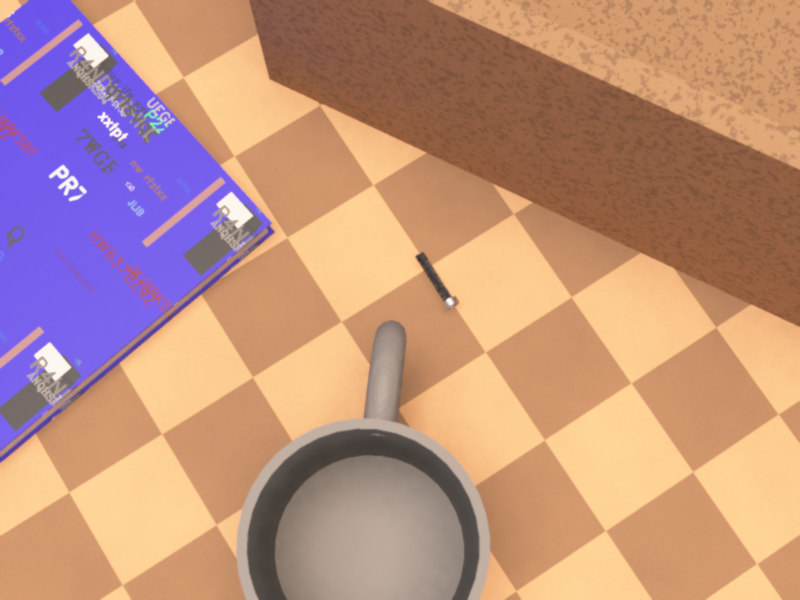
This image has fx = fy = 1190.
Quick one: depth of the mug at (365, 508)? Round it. I'd estimate 42 centimetres.
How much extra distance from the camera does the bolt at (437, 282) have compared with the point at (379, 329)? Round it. Estimated 6 centimetres.
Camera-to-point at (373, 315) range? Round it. It's 44 centimetres away.
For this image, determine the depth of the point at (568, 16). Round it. The depth is 46 centimetres.
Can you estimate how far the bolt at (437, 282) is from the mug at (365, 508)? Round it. Around 9 centimetres.
